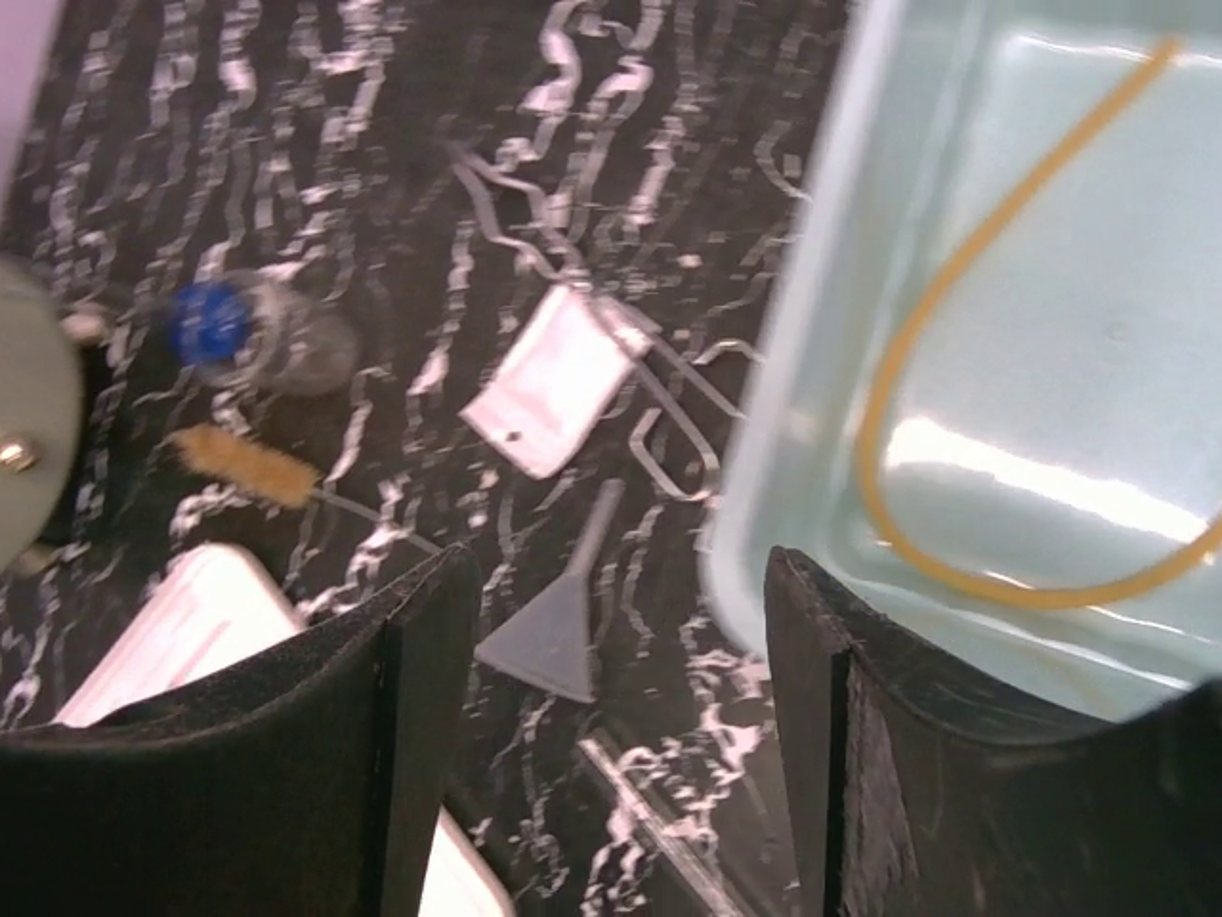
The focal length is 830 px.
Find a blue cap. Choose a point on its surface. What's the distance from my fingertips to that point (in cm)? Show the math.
Where the fingertips would meet: pixel (616, 565), depth ≈ 14.9 cm
Blue cap: pixel (210, 310), depth ≈ 49.6 cm
Ahead = object depth - fingertip depth = 49.6 - 14.9 = 34.7 cm
Right of the fingertips ≈ -26.3 cm
Down from the fingertips ≈ -11.2 cm
Straight-line distance = √(ahead² + right² + down²) = √(34.7² + (-26.3)² + (-11.2)²) = 45.0 cm
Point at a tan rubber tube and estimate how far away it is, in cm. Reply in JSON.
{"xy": [1043, 600], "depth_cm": 34.6}
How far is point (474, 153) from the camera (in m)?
0.45
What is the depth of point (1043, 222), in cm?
34.8
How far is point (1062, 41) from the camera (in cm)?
34.7
